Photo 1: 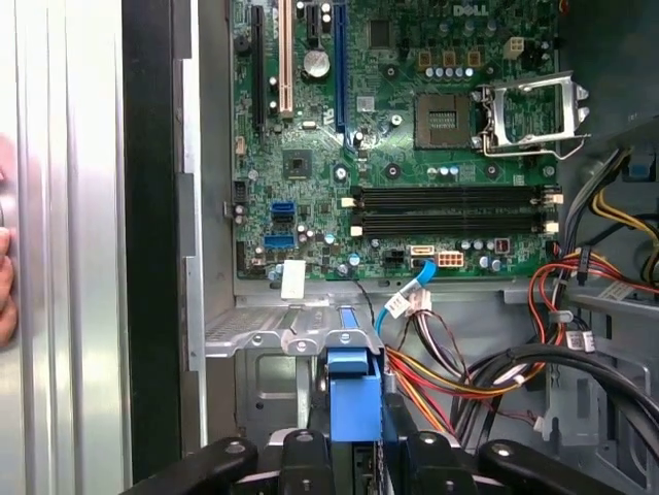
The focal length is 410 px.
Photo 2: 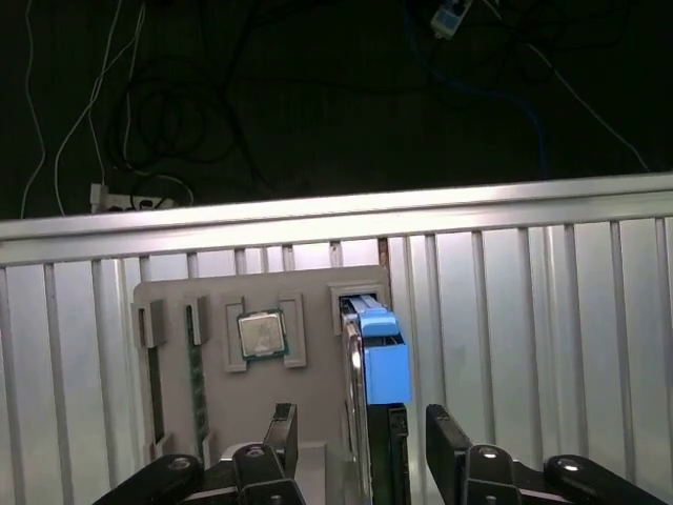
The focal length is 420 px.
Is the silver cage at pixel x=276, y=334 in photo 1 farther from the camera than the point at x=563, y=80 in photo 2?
No
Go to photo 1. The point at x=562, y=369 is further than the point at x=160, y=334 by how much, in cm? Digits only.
11.5
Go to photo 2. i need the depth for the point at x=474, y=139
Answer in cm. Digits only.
118.9
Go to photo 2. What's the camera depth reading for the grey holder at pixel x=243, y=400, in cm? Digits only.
33.9
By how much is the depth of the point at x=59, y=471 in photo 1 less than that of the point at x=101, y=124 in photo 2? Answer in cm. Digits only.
84.6
